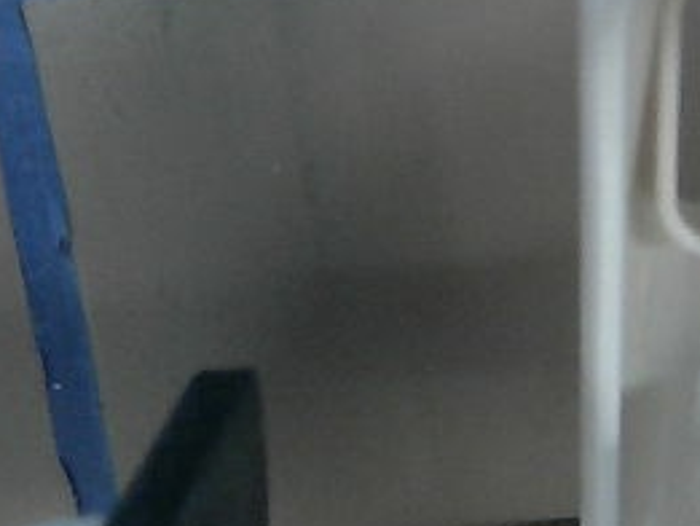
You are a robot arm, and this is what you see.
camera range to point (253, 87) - 21.2 cm
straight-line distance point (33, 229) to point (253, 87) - 4.7 cm
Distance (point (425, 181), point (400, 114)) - 1.2 cm
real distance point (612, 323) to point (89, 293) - 9.2 cm
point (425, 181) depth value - 21.3 cm
